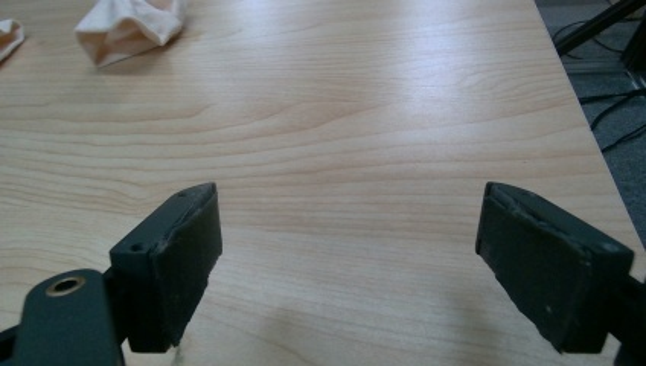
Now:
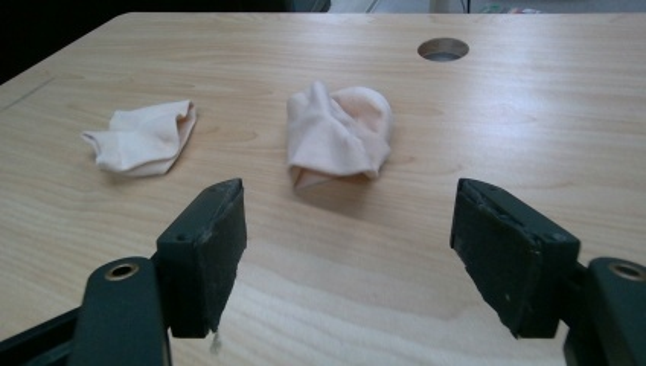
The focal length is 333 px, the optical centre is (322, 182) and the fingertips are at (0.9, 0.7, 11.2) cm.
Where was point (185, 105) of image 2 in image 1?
[7, 24]
